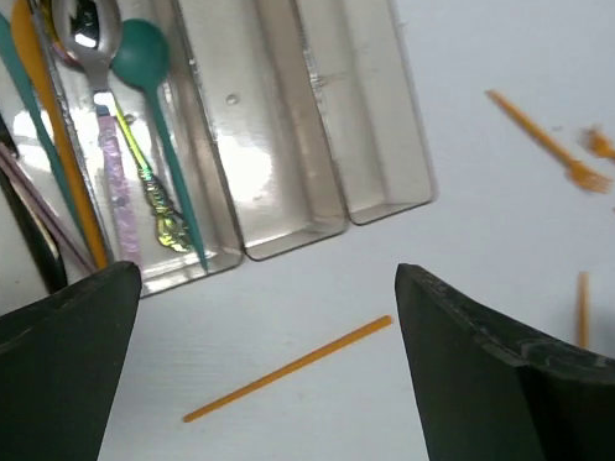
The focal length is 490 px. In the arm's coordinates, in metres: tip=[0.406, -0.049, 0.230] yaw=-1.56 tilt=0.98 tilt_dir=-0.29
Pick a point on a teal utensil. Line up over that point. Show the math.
Teal utensil: at (139, 63)
Going straight down, the gripper lands at: (155, 252)
Offset right in the image ≈ -0.016 m
Offset up in the image ≈ 0.129 m
Image right, in the arm's axes = (cos(yaw), sin(yaw)) = (cos(-1.56), sin(-1.56)) = (0.011, -1.000)
Image up, in the arm's axes = (-sin(yaw), cos(yaw)) = (1.000, 0.011)
Move = offset right × image right + offset up × image up = -0.016 × (0.011, -1.000) + 0.129 × (1.000, 0.011) = (0.129, 0.017) m
New position = tip + move = (0.406, -0.049) + (0.129, 0.017) = (0.535, -0.032) m
Length of the move = √(0.129² + 0.017²) = 0.130 m
Lined up to begin with (within 0.02 m)? 0.130 ≥ 0.02, so no
